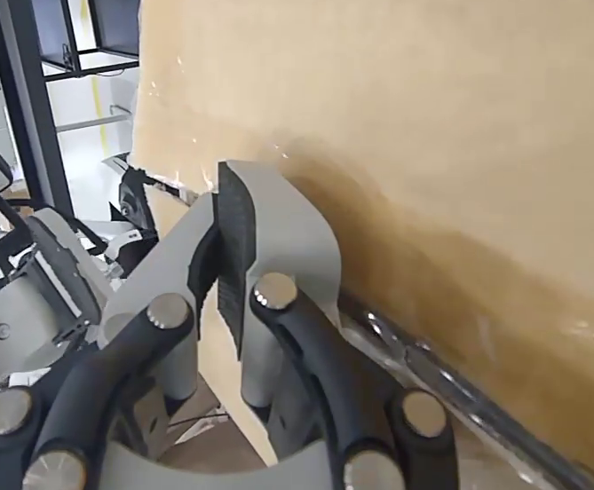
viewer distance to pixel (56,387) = 2.8 inches
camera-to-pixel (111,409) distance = 2.7 inches
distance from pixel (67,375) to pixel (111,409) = 0.5 inches
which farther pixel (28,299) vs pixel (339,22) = pixel (28,299)
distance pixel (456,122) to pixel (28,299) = 8.8 inches
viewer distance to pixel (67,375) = 2.9 inches
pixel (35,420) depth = 2.7 inches
